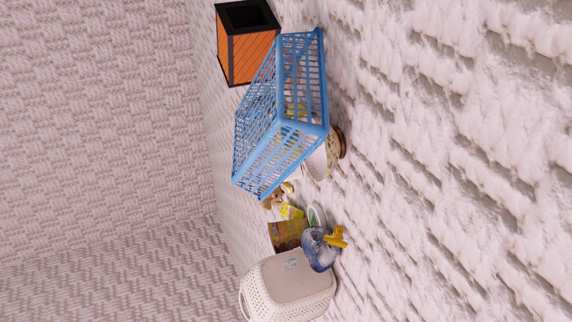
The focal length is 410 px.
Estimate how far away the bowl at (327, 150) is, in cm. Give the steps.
Edge pixels: (343, 133), (310, 175)
True size ~ 11.1 cm
Apparent size = sqrt((343 - 310)**2 + (175 - 133)**2) = 53 px
Depth = focal length * true size / apparent size = 410 * 11.1 / 53 = 85.9 cm
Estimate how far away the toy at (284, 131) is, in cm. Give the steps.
Edge pixels: (291, 103), (286, 168)
True size ~ 16.1 cm
Apparent size = sqrt((291 - 286)**2 + (168 - 103)**2) = 65 px
Depth = focal length * true size / apparent size = 410 * 16.1 / 65 = 101.6 cm
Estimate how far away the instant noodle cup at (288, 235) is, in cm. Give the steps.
Edge pixels: (268, 231), (308, 225)
True size ~ 11.4 cm
Apparent size = sqrt((308 - 268)**2 + (231 - 225)**2) = 40 px
Depth = focal length * true size / apparent size = 410 * 11.4 / 40 = 116.8 cm
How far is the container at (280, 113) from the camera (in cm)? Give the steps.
Edge pixels: (322, 29), (236, 186)
True size ~ 38.8 cm
Apparent size = sqrt((322 - 236)**2 + (186 - 29)**2) = 179 px
Depth = focal length * true size / apparent size = 410 * 38.8 / 179 = 88.9 cm
